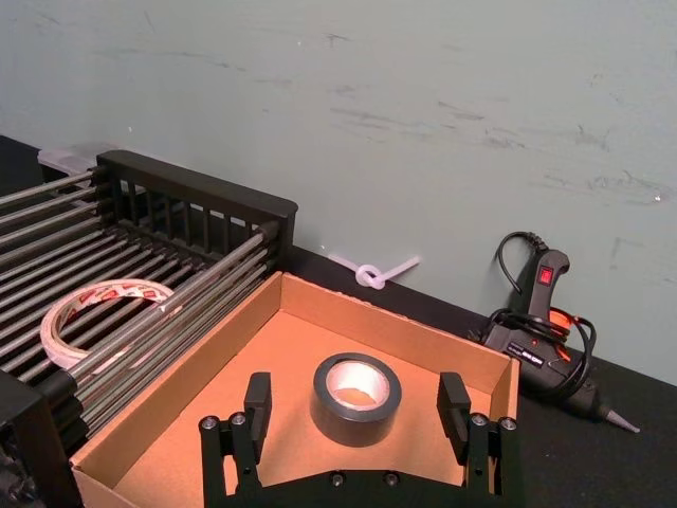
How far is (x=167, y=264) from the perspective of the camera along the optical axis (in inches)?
15.80

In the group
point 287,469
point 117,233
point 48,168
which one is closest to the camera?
point 287,469

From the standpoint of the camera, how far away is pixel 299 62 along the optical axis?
391 millimetres

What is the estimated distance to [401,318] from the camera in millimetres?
335

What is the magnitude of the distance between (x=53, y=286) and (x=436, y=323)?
0.345 m

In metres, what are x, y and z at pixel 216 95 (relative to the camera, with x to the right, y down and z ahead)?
(-0.135, -0.178, 0.449)

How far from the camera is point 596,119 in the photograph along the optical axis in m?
0.305

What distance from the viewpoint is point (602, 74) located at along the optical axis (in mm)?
292

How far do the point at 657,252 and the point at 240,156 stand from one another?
405 millimetres

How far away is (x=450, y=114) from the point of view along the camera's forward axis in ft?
1.147

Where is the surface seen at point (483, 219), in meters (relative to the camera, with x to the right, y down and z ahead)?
(0.129, -0.037, 0.374)

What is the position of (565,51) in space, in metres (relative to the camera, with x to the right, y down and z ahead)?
(0.161, -0.150, 0.296)

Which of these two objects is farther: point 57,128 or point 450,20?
point 57,128

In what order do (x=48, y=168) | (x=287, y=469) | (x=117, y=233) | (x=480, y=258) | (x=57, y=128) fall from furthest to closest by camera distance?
(x=57, y=128) > (x=48, y=168) > (x=117, y=233) > (x=480, y=258) > (x=287, y=469)

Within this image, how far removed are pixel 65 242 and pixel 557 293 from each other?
468 millimetres

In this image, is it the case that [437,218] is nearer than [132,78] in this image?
Yes

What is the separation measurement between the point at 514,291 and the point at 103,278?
37.4 centimetres

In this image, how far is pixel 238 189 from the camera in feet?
1.256

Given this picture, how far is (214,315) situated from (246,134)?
0.232 metres

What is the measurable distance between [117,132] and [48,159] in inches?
3.59

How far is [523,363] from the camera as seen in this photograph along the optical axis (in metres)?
0.320

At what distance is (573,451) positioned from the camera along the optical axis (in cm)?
29.0

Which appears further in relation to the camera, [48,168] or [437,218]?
[48,168]
